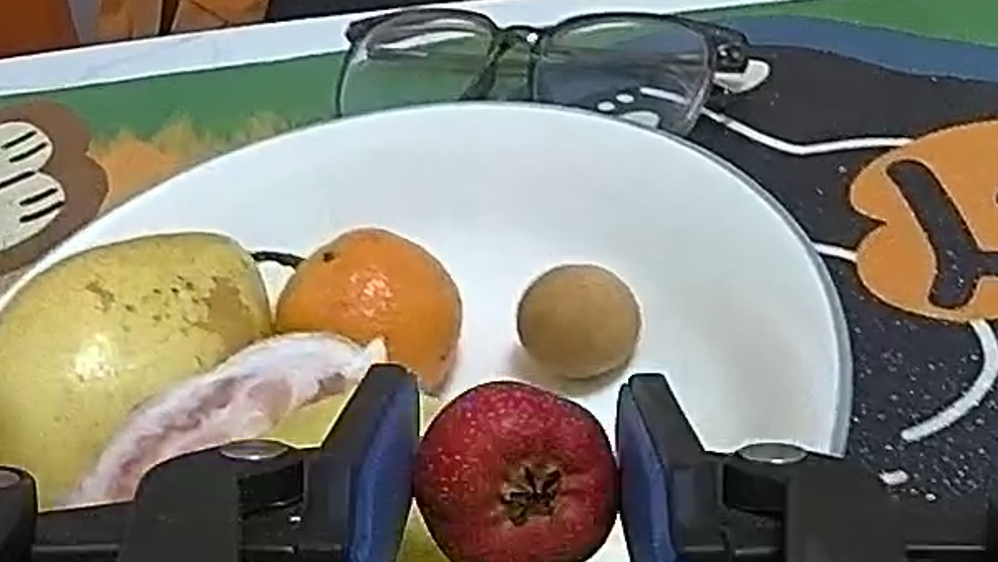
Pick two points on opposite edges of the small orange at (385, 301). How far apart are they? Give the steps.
Actual span ≈ 3.9 cm
Edge pixels: (297, 265), (459, 331)
Span in pixels = √((459 - 297)² + (331 - 265)²) = 175 px
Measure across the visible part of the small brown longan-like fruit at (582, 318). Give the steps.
Actual span ≈ 2.6 cm
Edge pixels: (537, 363), (621, 280)
Span in pixels = √((621 - 537)² + (363 - 280)²) = 118 px
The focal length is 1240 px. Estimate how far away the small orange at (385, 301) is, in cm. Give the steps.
Depth = focal length · actual span / span in pixels = 1240 · 3.9 / 175 = 27.6 cm
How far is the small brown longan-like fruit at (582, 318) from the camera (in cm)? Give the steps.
Depth = focal length · actual span / span in pixels = 1240 · 2.6 / 118 = 27.3 cm
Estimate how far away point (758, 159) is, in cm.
34.3
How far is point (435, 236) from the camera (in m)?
0.306
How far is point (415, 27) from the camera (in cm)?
42.2
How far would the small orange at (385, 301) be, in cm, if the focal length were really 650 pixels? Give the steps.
Depth = focal length · actual span / span in pixels = 650 · 3.9 / 175 = 14.5 cm
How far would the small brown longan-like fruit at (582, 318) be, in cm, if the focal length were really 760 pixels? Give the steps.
Depth = focal length · actual span / span in pixels = 760 · 2.6 / 118 = 16.7 cm
